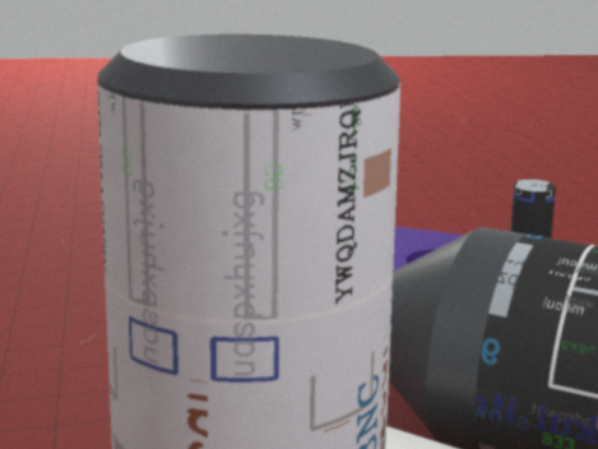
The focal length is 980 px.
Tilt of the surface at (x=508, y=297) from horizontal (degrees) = 43
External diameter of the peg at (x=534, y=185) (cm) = 1.7
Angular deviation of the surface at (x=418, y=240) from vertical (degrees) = 90
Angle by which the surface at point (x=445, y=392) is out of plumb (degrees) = 5
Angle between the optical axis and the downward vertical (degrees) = 71
